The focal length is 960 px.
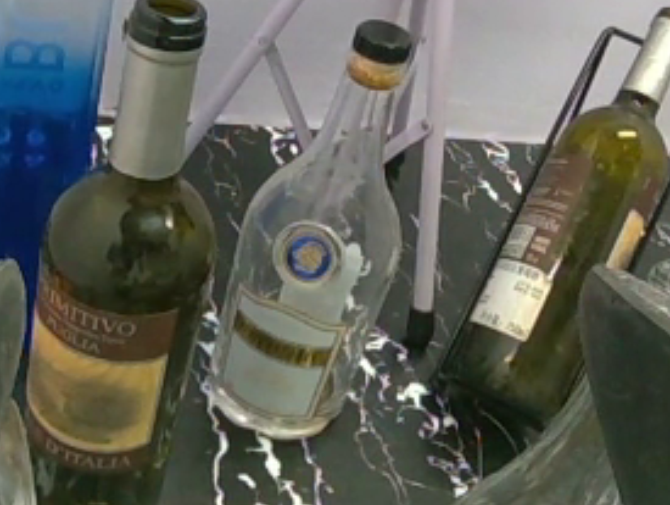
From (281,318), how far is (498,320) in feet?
0.473

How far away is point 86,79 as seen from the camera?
19.11 inches

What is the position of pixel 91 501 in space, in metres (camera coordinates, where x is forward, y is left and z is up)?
(0.466, 0.117, -0.118)

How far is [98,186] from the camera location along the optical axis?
384mm

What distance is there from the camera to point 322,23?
819 mm

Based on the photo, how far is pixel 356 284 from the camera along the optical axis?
0.512 meters

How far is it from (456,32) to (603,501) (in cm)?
62.3

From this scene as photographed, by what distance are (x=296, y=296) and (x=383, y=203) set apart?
0.068m

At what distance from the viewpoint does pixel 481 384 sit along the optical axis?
0.586 meters

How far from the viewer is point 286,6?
638 millimetres

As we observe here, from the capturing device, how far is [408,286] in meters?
0.728

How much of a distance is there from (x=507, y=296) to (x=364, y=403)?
0.116 meters

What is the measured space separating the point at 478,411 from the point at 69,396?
1.017ft

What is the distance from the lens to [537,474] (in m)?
0.321

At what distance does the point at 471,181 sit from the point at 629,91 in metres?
0.258

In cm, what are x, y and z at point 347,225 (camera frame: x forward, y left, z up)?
(49.5, -0.6, 1.5)

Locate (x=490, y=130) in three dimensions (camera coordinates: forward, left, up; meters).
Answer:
(0.945, -0.154, 0.122)

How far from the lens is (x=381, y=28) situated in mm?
464
